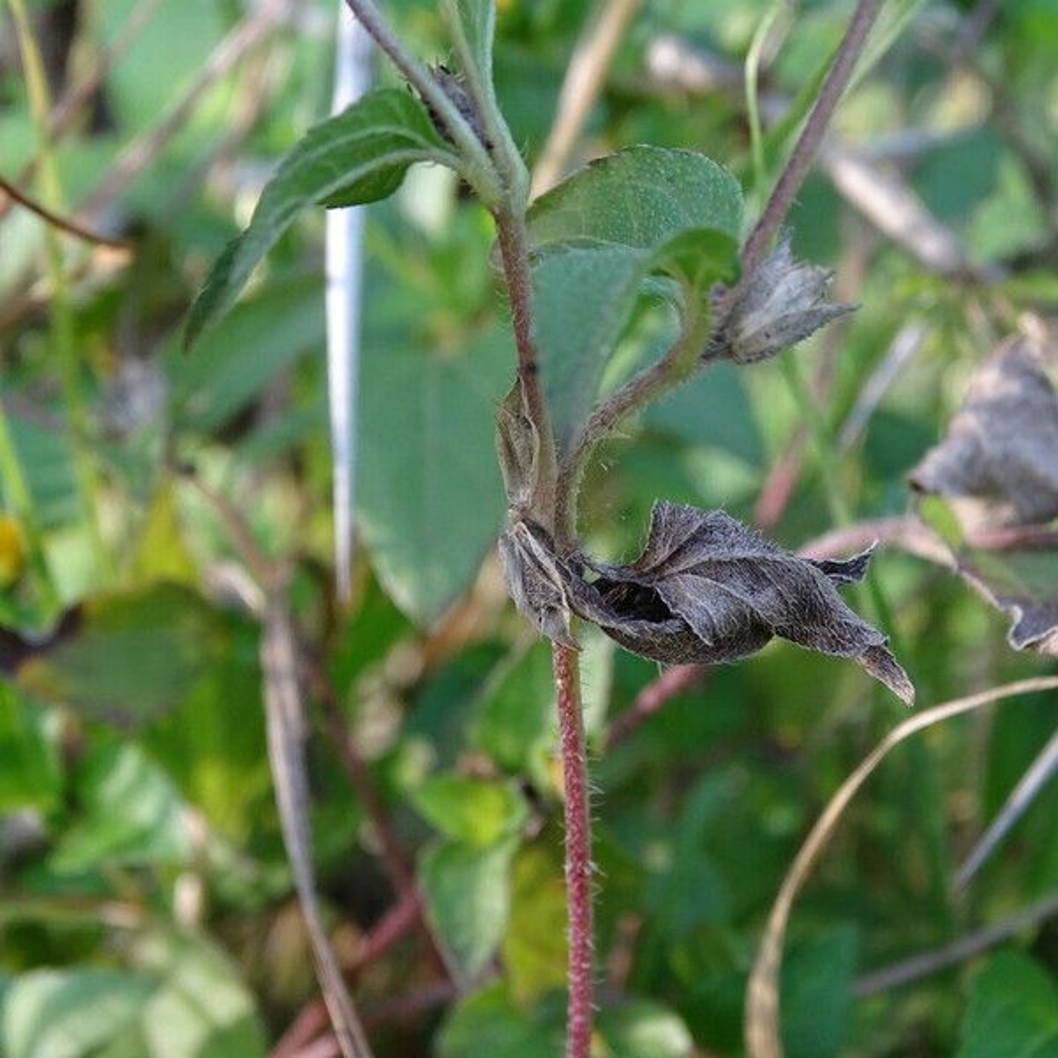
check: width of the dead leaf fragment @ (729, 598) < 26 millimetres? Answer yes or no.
yes
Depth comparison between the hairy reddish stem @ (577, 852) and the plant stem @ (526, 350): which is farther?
Probably the hairy reddish stem.
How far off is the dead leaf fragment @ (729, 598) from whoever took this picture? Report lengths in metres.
About 0.178 metres.
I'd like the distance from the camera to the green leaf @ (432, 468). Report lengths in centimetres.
It's about 29.4 centimetres away.
